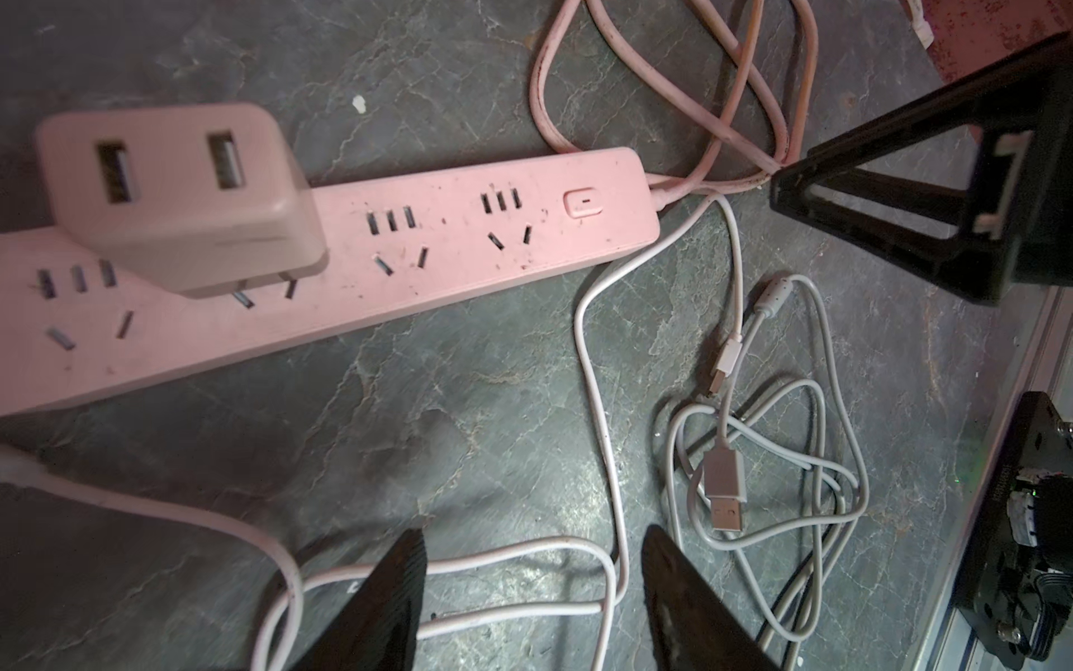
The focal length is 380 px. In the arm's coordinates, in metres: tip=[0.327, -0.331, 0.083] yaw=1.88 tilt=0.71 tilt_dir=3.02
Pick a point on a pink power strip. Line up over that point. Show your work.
Pink power strip: at (433, 239)
Spot straight below the gripper: (477, 487)
Error right in the image ≈ -0.025 m
Error up in the image ≈ 0.088 m
Image right, in the arm's axes = (cos(yaw), sin(yaw)) = (cos(1.88), sin(1.88)) = (-0.304, 0.953)
Image up, in the arm's axes = (-sin(yaw), cos(yaw)) = (-0.953, -0.304)
Move = error right × image right + error up × image up = -0.025 × (-0.304, 0.953) + 0.088 × (-0.953, -0.304) = (-0.076, -0.051) m
Target = tip + move = (0.327, -0.331) + (-0.076, -0.051) = (0.251, -0.382) m
Length of the move = √((-0.076)² + (-0.051)²) = 0.092 m
Lined up to begin with (within 0.02 m)? 0.092 ≥ 0.02, so no
